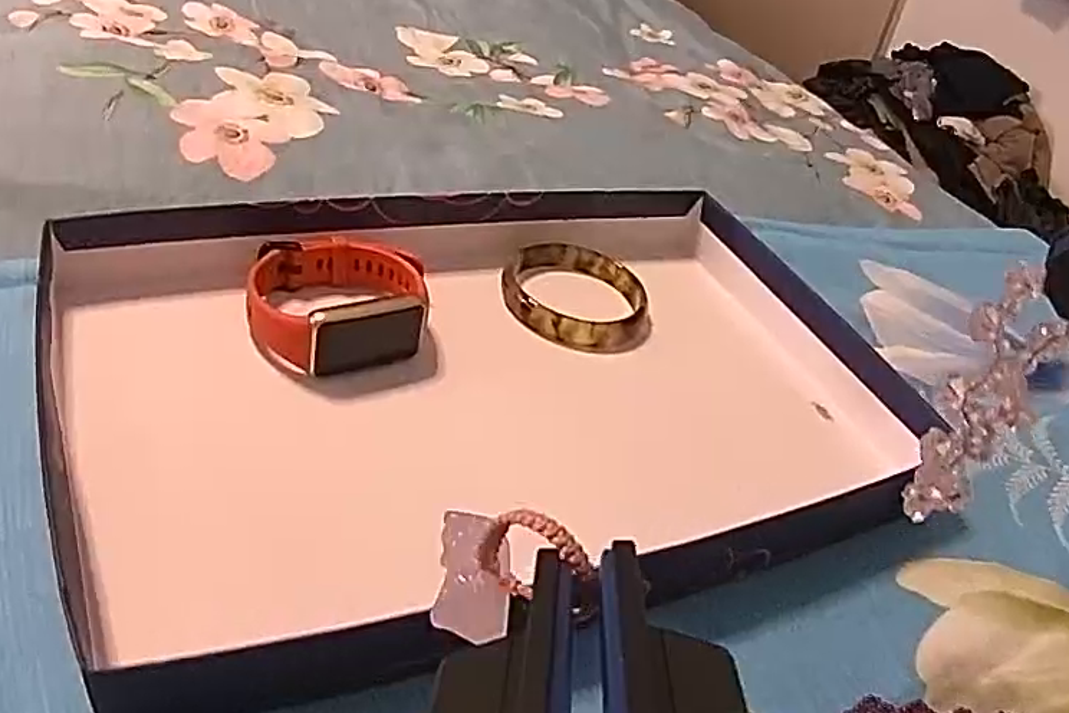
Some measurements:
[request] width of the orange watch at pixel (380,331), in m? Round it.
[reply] 0.06 m
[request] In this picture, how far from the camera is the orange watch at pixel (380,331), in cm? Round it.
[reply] 29 cm
